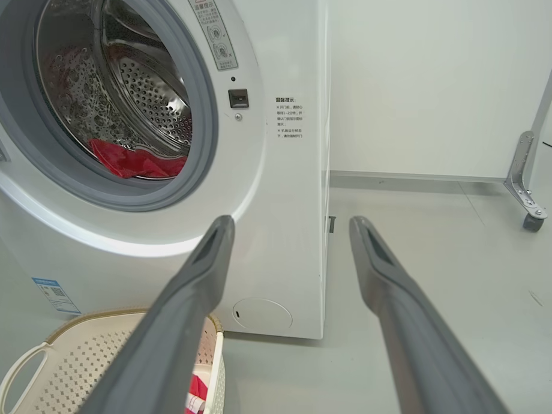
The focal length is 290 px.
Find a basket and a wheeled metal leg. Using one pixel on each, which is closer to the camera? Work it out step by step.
Basket: at (81, 347), depth: about 47.9 cm
Wheeled metal leg: at (513, 183), depth: about 85.1 cm
Depths: 47.9 < 85.1
Closer to the camera: basket
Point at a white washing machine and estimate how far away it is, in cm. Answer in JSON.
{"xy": [132, 92], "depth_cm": 70.7}
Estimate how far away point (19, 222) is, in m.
0.475
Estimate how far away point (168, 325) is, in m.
0.066
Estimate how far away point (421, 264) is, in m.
0.707
